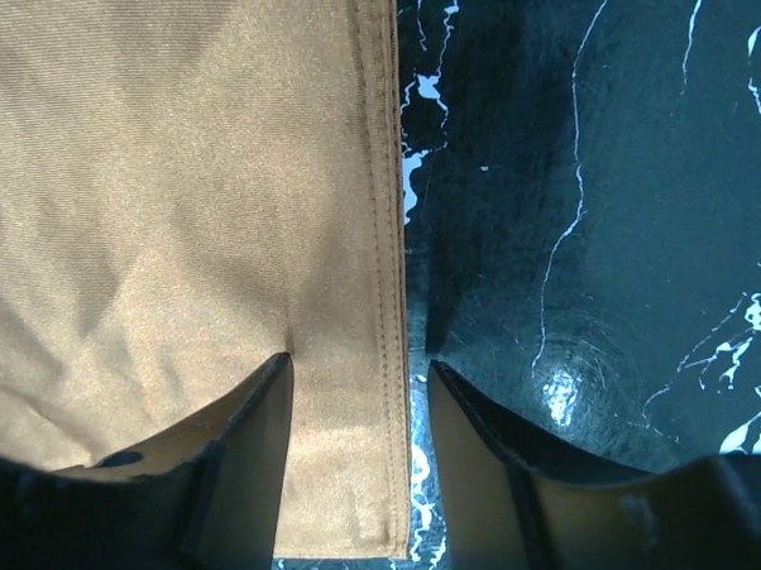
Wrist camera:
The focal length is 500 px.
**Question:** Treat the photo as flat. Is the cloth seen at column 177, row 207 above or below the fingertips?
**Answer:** Above.

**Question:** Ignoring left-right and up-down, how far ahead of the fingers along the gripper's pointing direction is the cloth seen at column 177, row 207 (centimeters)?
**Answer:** About 2.5 cm.

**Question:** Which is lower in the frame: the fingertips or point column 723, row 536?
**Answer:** Point column 723, row 536.

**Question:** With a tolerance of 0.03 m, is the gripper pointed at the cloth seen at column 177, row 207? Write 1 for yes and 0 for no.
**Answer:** 0

